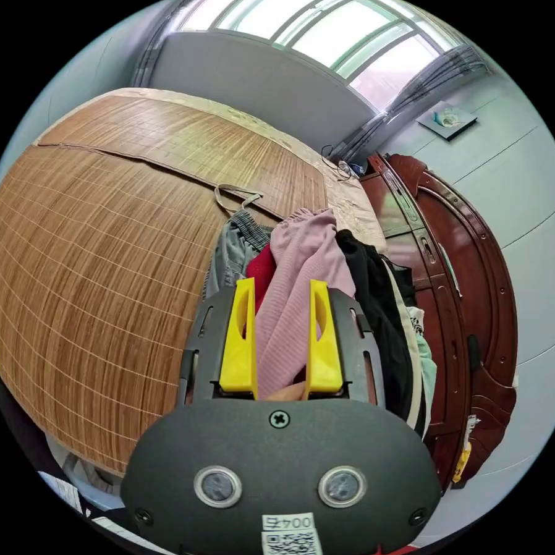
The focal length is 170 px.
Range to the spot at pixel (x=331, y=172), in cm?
134.0 cm

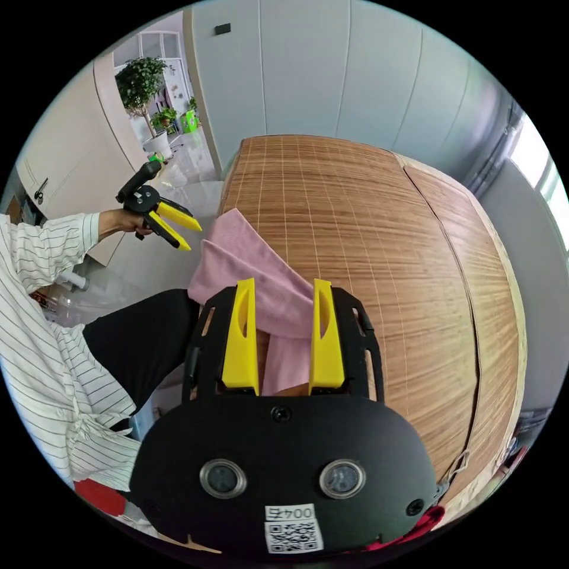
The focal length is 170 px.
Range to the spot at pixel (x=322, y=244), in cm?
46.3 cm

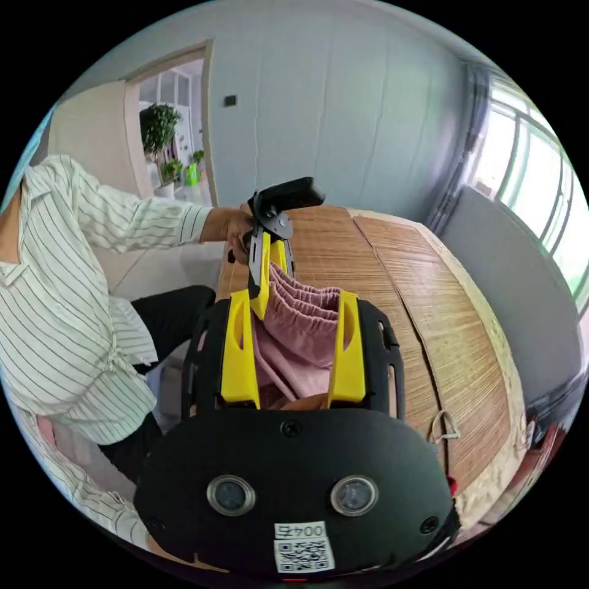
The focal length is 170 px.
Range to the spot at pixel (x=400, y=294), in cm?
89.1 cm

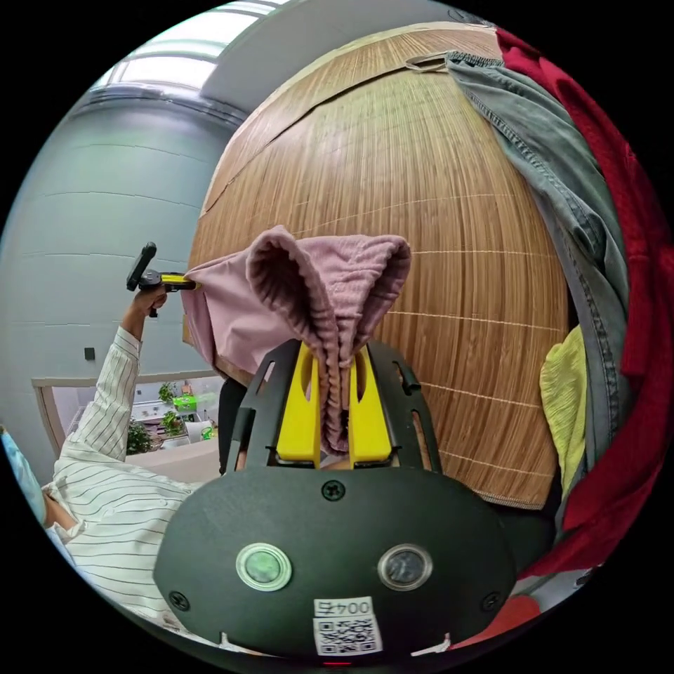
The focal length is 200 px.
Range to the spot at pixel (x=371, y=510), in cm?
4.2 cm

